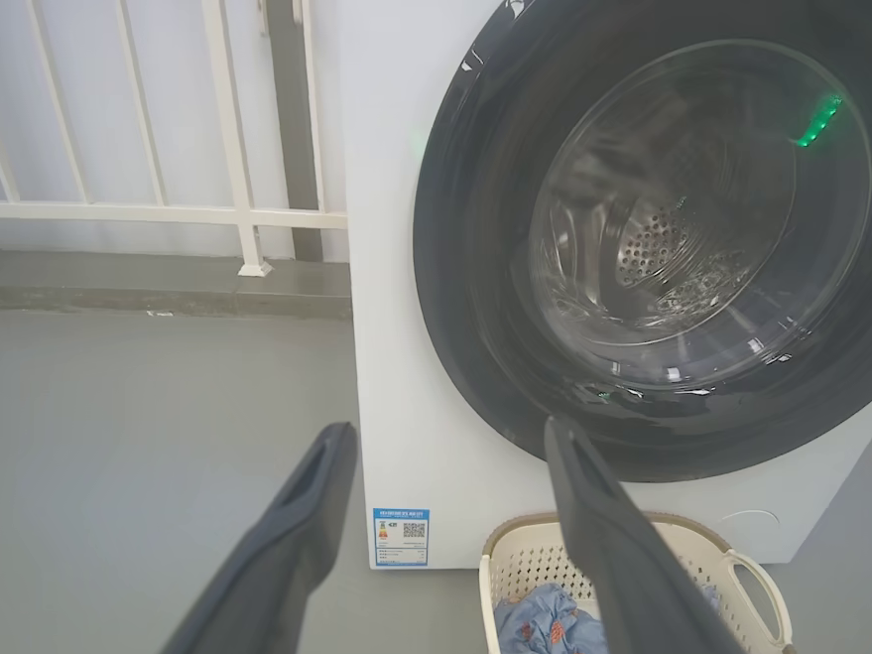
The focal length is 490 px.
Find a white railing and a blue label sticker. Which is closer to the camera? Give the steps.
White railing: at (241, 216), depth ≈ 106.0 cm
Blue label sticker: at (400, 524), depth ≈ 57.0 cm
Compare the depths: 57.0 < 106.0
Closer to the camera: blue label sticker
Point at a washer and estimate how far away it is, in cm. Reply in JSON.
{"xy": [678, 187], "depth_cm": 44.2}
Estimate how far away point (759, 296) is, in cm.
49.4
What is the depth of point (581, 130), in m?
0.380
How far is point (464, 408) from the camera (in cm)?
49.3
